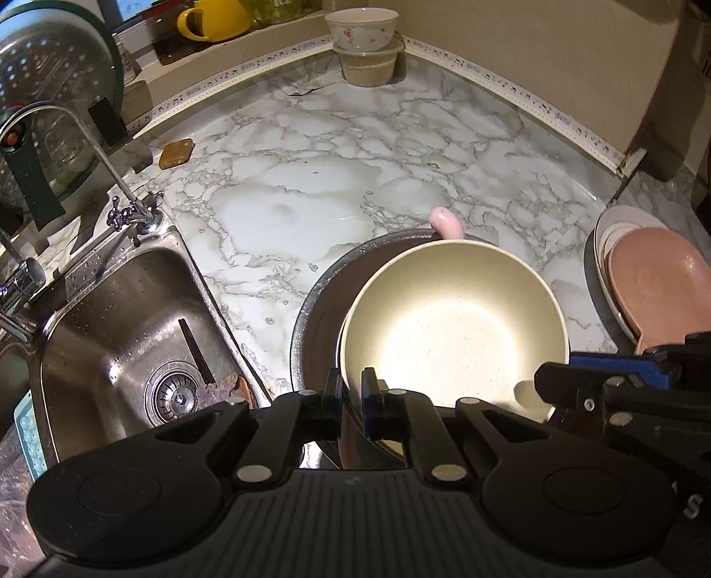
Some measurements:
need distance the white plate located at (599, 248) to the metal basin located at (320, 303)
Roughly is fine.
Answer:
28 cm
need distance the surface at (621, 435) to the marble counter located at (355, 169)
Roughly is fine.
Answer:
37 cm
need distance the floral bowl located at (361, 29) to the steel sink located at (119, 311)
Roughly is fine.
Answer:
55 cm
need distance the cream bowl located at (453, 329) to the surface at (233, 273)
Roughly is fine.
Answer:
22 cm
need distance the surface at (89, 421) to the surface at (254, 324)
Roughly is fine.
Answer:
35 cm
